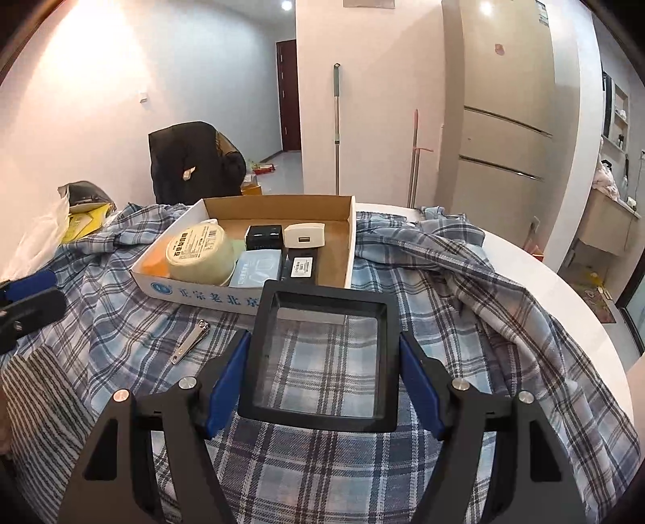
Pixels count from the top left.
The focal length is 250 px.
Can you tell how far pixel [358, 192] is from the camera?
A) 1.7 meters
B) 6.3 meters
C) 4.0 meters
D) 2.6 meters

A

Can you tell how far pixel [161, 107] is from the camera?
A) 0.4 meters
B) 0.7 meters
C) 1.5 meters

C

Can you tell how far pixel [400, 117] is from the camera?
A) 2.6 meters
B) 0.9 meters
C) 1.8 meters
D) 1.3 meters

D

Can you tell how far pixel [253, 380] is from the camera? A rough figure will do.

0.1 meters

